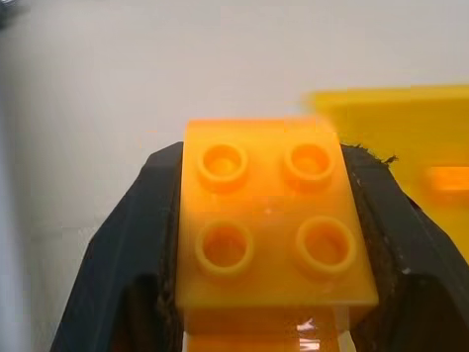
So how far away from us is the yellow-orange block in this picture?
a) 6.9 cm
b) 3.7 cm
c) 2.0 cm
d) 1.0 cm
a
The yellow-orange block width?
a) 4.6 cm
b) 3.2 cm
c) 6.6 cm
b
